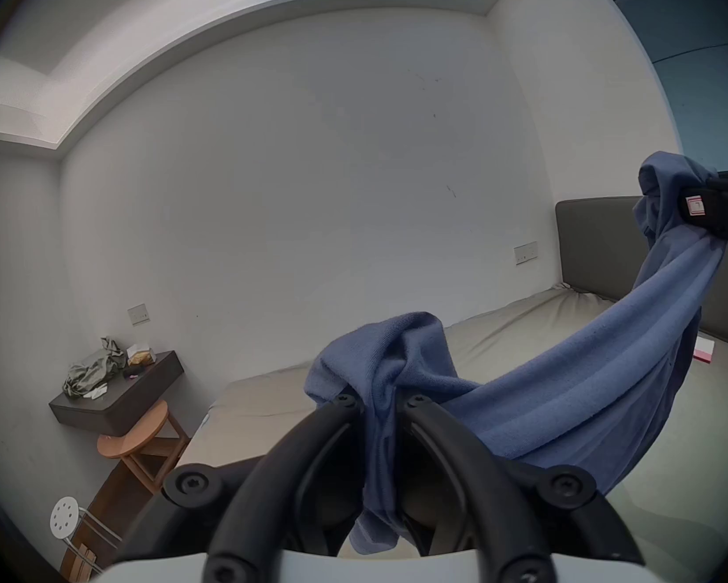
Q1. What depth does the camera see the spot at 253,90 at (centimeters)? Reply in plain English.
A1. In this image, the depth of the spot at 253,90 is roughly 87 cm.

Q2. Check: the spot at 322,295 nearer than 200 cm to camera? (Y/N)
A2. Y

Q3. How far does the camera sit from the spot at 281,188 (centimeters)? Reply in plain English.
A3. The depth of the spot at 281,188 is 101 cm.

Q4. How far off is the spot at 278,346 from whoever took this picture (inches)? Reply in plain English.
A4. From the lens, the spot at 278,346 is about 46 in away.

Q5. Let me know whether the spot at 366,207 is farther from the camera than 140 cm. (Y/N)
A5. N

